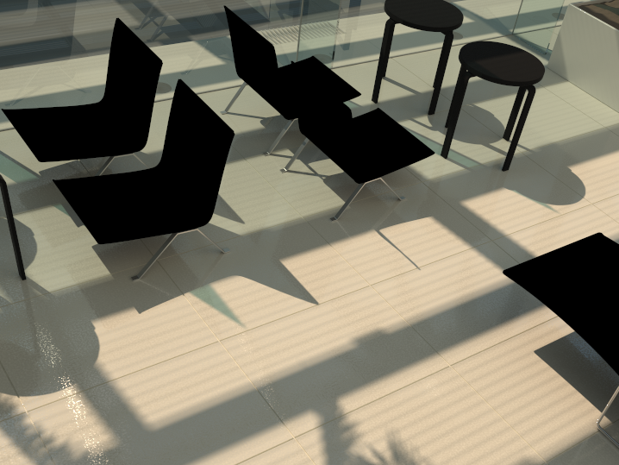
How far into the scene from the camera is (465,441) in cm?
402

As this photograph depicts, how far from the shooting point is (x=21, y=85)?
19.1 feet

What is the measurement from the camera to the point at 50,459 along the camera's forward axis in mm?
3640

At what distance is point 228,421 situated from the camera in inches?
155

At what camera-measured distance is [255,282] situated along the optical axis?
16.0 ft

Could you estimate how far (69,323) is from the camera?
440 centimetres

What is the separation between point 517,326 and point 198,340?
2.05 meters

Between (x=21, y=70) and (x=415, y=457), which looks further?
(x=21, y=70)

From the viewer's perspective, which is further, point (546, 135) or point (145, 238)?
point (546, 135)

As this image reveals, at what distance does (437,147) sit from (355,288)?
6.75 feet

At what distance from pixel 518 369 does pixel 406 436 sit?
3.14 ft

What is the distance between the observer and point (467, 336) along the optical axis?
185 inches

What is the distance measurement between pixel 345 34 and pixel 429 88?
92cm

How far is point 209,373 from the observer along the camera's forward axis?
421 centimetres

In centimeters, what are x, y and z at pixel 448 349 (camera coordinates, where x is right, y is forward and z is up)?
(86, 458, -72)

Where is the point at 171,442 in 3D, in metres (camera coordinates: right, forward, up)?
(-0.72, 3.80, -1.08)

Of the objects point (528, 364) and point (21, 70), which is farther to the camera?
point (21, 70)

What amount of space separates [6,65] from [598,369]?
4577 mm

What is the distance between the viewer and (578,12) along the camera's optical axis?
7.64 m

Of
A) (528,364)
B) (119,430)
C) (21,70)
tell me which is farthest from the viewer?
(21,70)

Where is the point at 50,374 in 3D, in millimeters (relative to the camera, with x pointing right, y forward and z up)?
(-1414, 4076, -773)

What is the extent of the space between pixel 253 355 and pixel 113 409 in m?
0.87

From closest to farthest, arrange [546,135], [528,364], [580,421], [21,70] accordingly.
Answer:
[580,421], [528,364], [21,70], [546,135]
